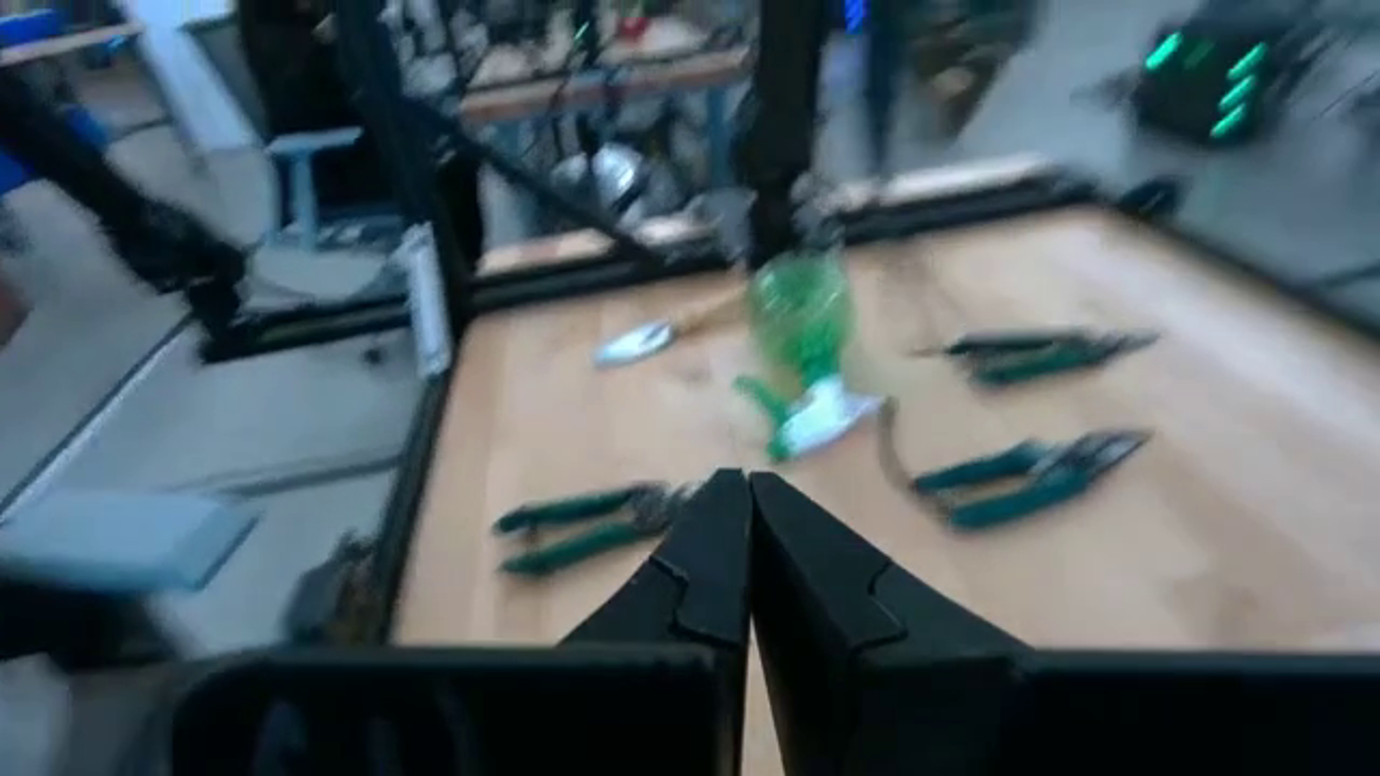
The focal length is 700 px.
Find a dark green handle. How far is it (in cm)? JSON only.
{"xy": [533, 563], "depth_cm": 43.6}
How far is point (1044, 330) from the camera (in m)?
0.599
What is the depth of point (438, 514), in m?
0.507
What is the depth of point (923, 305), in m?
0.660
